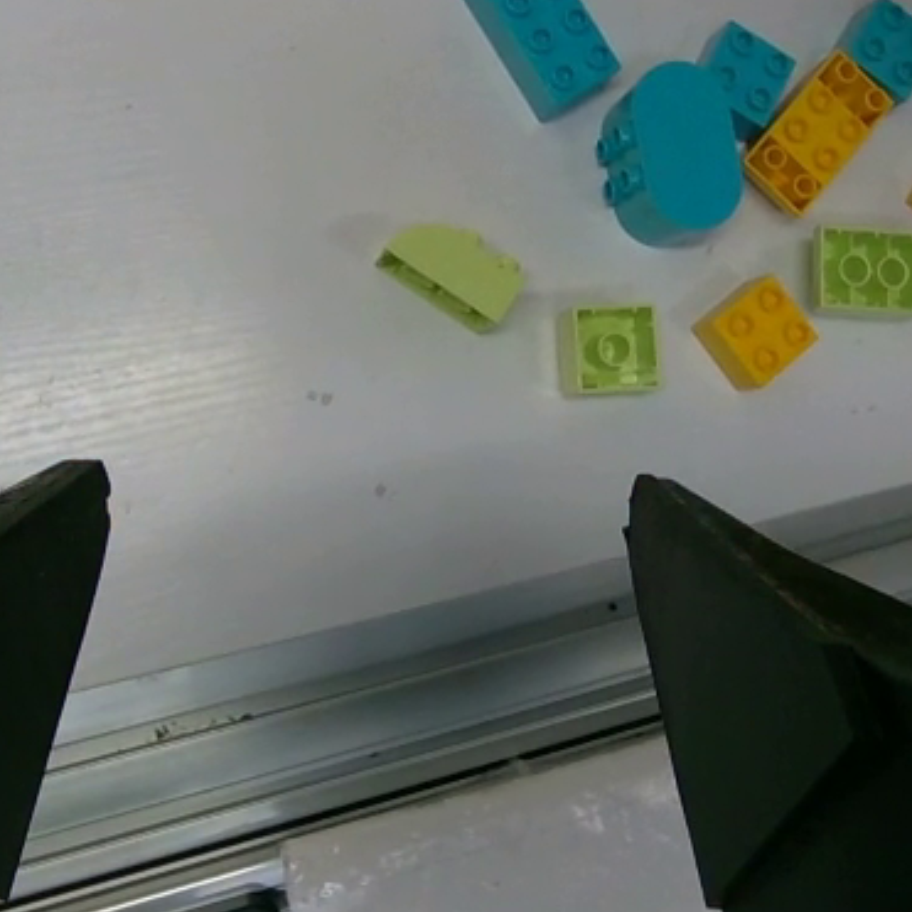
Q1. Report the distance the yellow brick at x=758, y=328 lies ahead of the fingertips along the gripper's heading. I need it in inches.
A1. 6.5 in.

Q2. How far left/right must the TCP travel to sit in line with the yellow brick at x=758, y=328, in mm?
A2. Right: 139 mm.

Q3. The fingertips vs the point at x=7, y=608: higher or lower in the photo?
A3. Higher.

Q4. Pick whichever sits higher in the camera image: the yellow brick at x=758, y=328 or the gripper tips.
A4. The yellow brick at x=758, y=328.

